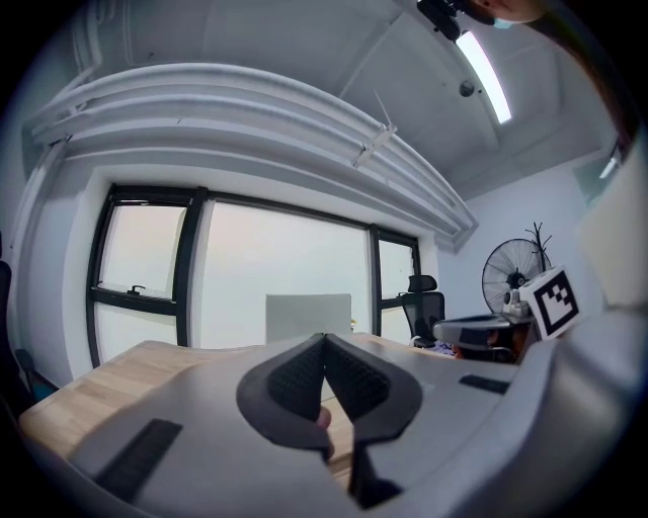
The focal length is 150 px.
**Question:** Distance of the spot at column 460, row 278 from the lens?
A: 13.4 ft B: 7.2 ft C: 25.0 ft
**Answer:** B

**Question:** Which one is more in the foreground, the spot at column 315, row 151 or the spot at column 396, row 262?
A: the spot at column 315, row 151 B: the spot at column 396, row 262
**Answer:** A

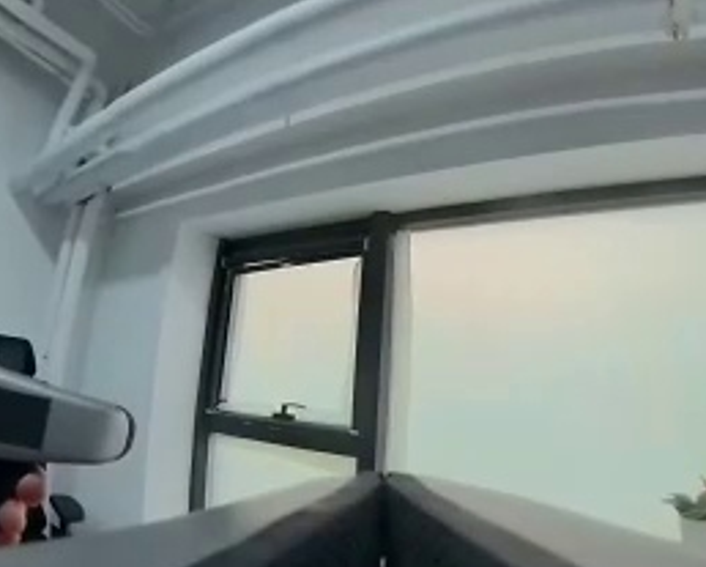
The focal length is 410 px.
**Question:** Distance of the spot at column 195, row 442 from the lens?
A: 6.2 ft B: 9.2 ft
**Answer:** A

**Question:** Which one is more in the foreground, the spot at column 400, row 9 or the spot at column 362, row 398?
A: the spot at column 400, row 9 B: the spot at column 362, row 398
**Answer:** A

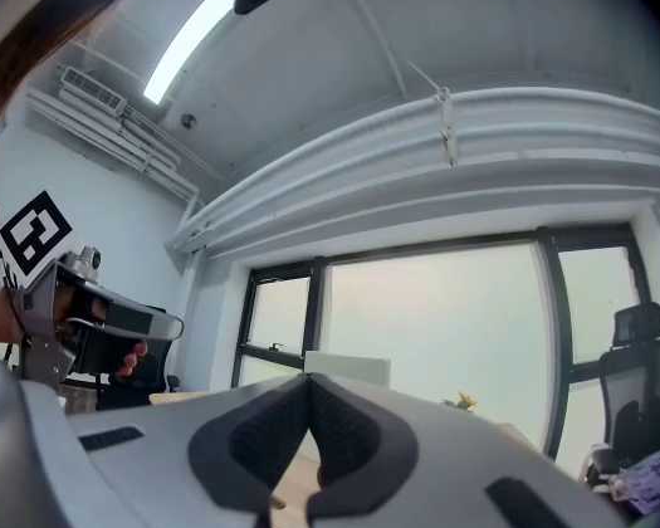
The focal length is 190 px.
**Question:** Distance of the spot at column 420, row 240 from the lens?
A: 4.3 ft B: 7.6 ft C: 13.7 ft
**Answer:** A

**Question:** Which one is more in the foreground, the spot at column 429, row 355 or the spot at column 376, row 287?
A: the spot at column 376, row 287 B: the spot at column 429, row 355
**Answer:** B

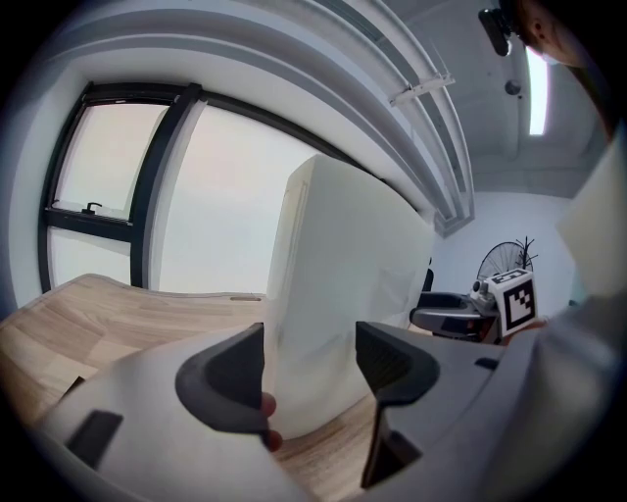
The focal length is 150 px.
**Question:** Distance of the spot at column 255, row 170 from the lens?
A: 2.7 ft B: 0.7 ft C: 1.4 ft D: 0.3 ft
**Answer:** A

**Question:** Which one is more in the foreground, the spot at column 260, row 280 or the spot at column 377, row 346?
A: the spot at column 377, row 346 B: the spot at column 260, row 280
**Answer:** A

